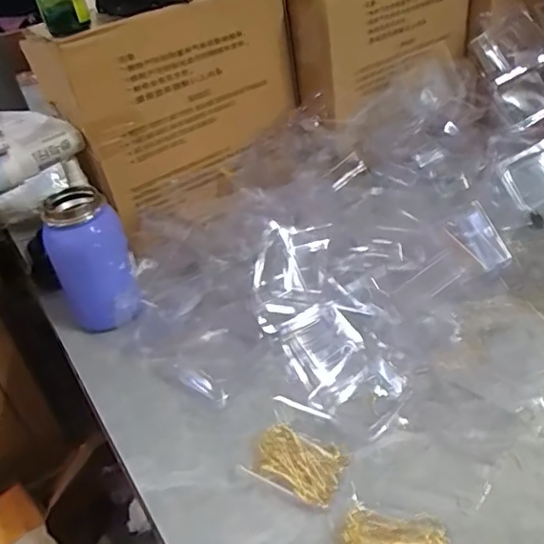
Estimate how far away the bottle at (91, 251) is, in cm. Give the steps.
Endpoints: (64, 189), (122, 326)
True size: about 15.0 cm
Size in the image = sqrt((122 - 64)^2 + (326 - 189)^2) = 149 px
Focal length: about 540 px
Distance from the camera = focal length * true size / size in the image = 540 * 15.0 / 149 = 54.4 cm
